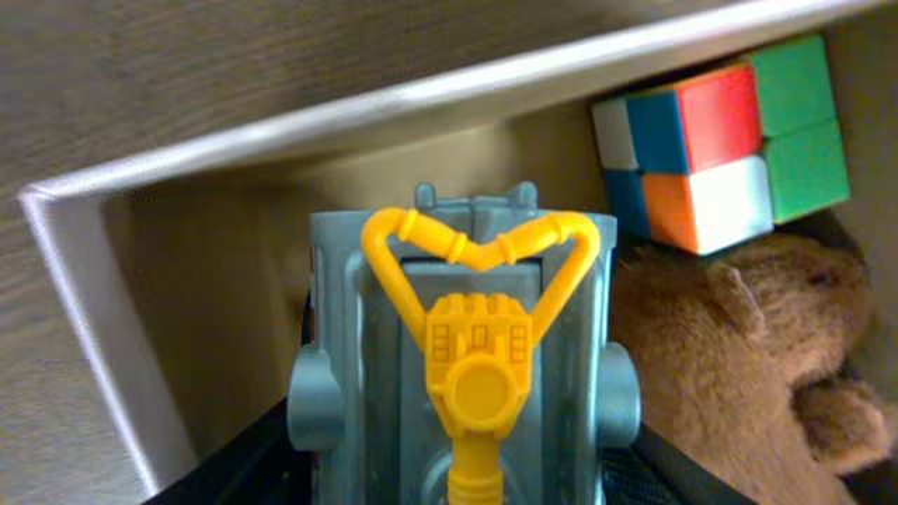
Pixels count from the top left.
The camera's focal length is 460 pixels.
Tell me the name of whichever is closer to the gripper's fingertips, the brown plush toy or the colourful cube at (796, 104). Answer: The brown plush toy.
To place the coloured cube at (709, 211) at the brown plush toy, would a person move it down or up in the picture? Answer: Down.
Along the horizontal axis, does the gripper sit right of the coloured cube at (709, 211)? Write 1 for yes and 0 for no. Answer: 0
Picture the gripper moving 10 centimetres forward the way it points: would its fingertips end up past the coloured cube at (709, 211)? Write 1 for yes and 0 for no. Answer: 1
